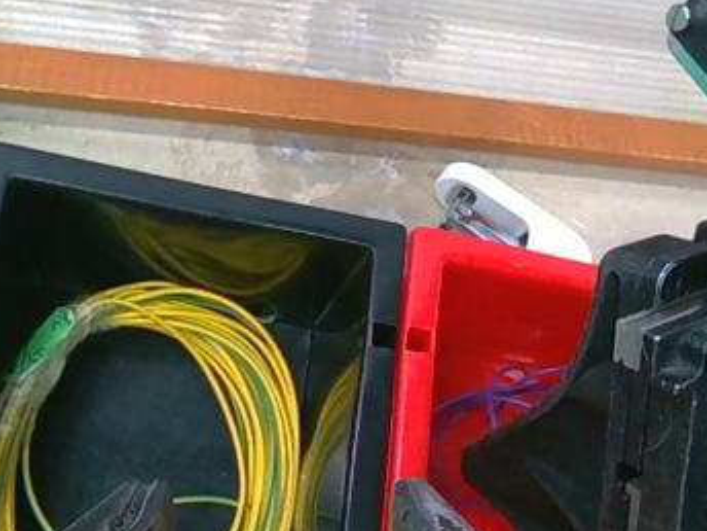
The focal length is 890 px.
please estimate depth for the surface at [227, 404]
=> 296 millimetres
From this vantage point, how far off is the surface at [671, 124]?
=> 370 millimetres
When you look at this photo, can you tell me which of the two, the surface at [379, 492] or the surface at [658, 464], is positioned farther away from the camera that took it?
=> the surface at [379, 492]
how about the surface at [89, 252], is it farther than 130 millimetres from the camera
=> yes
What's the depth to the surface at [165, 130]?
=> 339 millimetres
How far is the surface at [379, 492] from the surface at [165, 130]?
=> 174 millimetres
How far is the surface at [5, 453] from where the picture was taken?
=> 243 millimetres
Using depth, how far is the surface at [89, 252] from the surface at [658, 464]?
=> 171 millimetres
